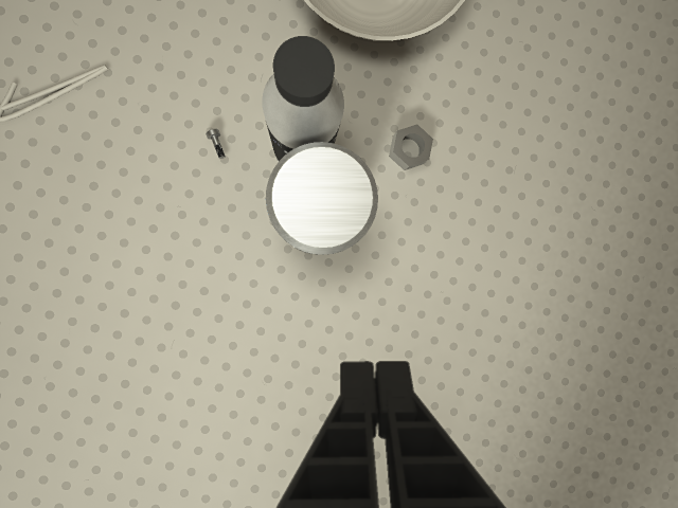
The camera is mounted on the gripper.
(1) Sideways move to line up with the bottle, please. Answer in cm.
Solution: Left by 2.9 centimetres
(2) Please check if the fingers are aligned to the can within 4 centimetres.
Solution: Yes
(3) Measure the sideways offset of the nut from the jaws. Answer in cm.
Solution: Right by 5.9 centimetres
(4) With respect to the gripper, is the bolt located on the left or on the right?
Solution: Left
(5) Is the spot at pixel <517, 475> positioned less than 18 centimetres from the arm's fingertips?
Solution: No
